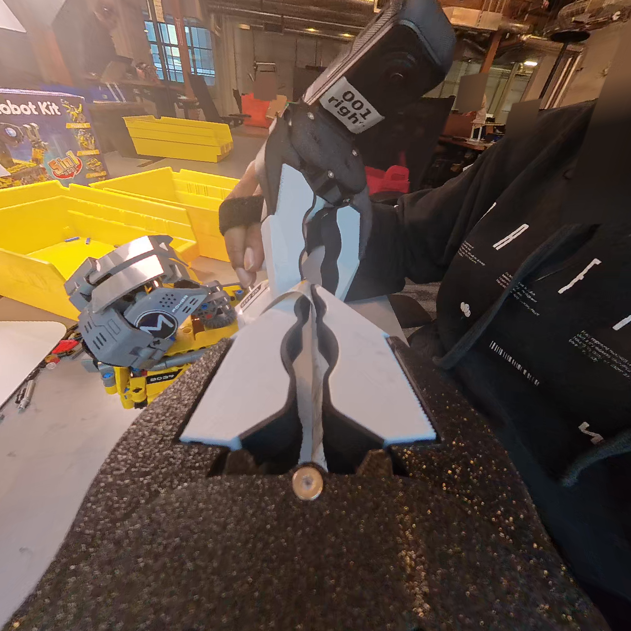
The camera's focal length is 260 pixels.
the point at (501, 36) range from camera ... 4.650 m
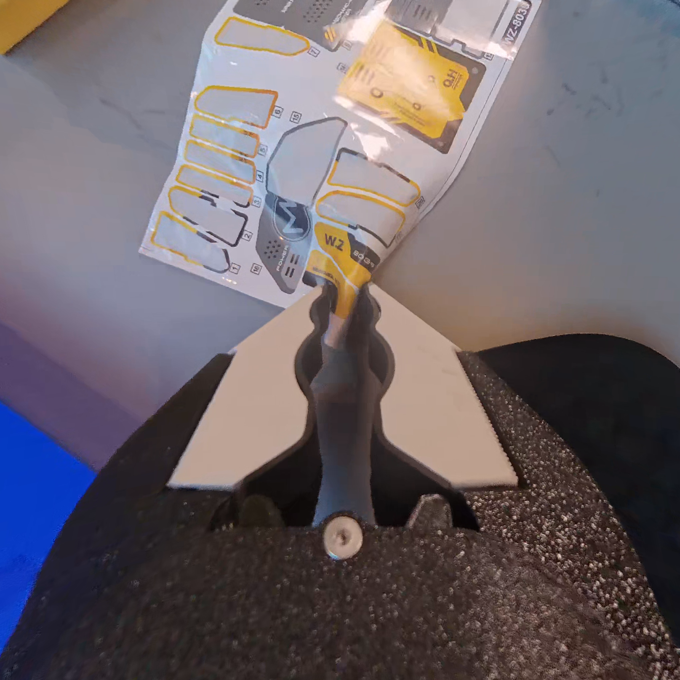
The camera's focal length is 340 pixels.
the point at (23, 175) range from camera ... 0.164 m
